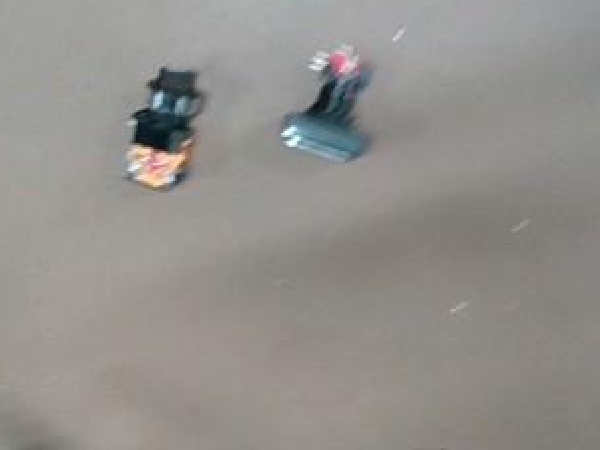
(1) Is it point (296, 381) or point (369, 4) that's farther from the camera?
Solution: point (296, 381)
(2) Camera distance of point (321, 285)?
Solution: 20.9 in
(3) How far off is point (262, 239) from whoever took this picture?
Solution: 20.8 in
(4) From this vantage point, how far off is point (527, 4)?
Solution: 18.6 in
